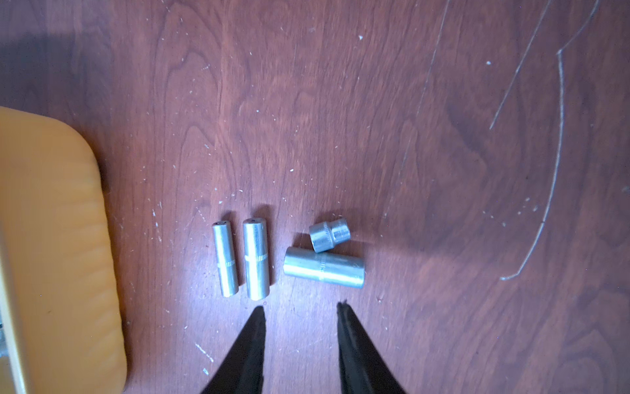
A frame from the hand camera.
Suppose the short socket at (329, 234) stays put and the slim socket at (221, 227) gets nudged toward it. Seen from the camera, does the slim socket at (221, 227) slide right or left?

right

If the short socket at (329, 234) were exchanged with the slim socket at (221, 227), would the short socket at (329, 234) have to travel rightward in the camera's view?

no

